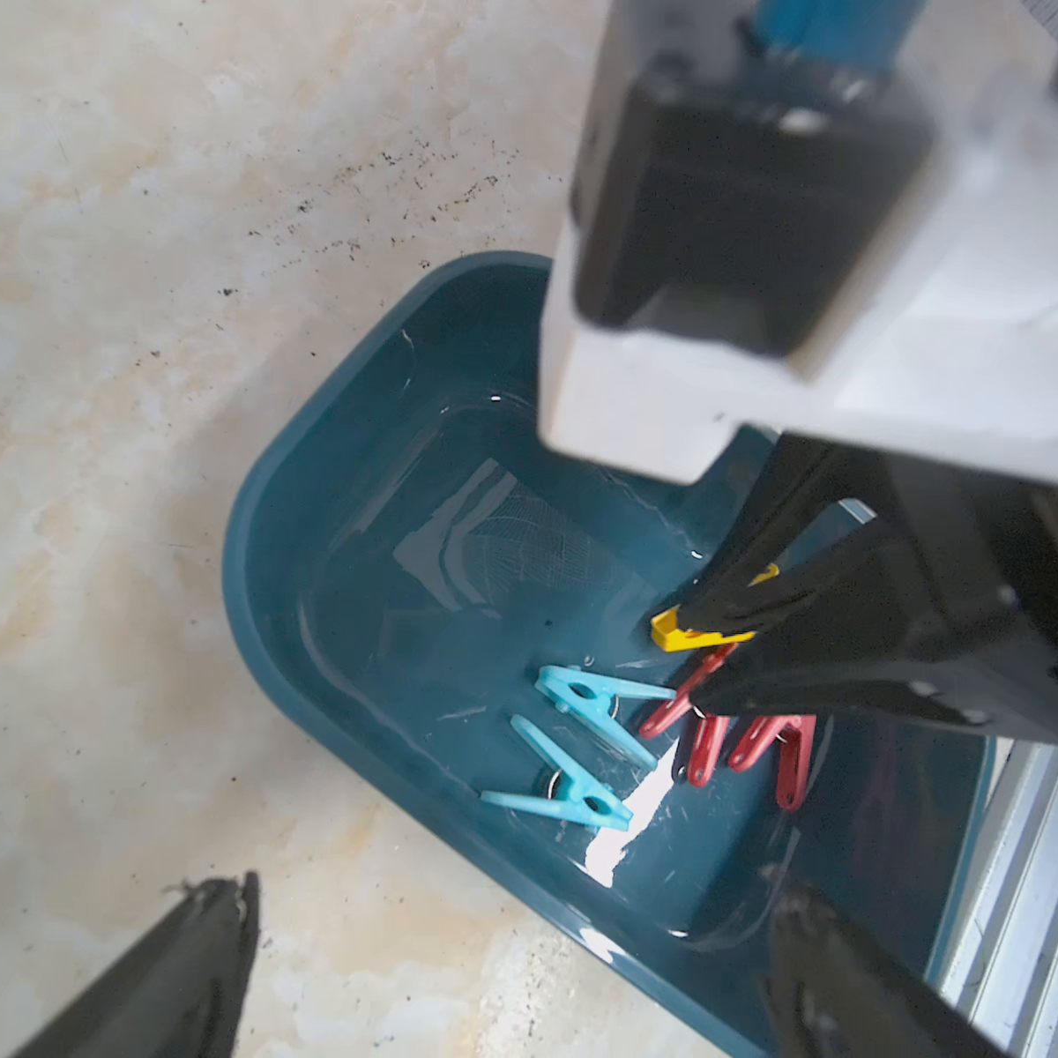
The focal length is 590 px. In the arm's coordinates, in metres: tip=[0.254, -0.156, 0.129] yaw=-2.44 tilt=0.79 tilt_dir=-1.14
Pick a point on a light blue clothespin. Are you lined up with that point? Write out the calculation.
Light blue clothespin: at (582, 802)
Where the gripper would land if it went straight down: (430, 842)
Gap right in the image ≈ 0.064 m
Gap up in the image ≈ 0.003 m
Image right, in the arm's axes = (cos(yaw), sin(yaw)) = (cos(-2.44), sin(-2.44)) = (-0.764, -0.645)
Image up, in the arm's axes = (-sin(yaw), cos(yaw)) = (0.645, -0.764)
Move = gap right × image right + gap up × image up = 0.064 × (-0.764, -0.645) + 0.003 × (0.645, -0.764) = (-0.047, -0.044) m
New position = tip + move = (0.254, -0.156) + (-0.047, -0.044) = (0.207, -0.200) m
Distance to move = √((-0.047)² + (-0.044)²) = 0.064 m
Lined up (within 0.02 m)? 0.064 ≥ 0.02, so no
